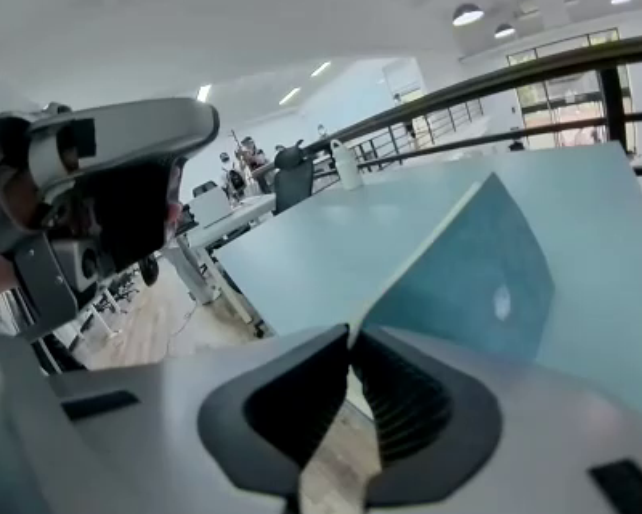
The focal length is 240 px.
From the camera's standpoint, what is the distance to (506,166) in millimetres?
511

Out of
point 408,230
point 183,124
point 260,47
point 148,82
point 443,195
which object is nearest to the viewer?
point 183,124

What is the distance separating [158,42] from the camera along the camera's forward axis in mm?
1800

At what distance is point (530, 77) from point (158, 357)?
315.6cm

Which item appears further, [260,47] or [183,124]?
[260,47]

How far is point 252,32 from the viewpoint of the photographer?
2.258 meters

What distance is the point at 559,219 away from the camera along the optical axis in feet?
0.873

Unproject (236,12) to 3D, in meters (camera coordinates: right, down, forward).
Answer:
(-1.197, -2.920, 2.039)

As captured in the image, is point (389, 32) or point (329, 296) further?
point (389, 32)

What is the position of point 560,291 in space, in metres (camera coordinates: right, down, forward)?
(0.248, 0.050, 0.186)

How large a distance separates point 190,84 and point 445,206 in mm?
3074

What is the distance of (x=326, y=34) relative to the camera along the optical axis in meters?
2.692

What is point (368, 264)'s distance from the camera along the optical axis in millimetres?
432

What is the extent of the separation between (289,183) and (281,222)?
2.345 feet

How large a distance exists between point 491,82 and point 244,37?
3142 millimetres

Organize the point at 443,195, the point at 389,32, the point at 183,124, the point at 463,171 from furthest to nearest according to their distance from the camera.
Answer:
the point at 389,32, the point at 463,171, the point at 443,195, the point at 183,124

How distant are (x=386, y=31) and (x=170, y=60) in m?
3.664

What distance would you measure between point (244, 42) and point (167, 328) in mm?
3493

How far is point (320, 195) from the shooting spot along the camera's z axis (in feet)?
3.839

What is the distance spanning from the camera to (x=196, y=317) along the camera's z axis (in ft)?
8.348

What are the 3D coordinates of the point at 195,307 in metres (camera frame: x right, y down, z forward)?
(-1.463, 0.616, 2.772)

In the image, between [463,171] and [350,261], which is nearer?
[350,261]

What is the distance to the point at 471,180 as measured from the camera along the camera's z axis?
538mm
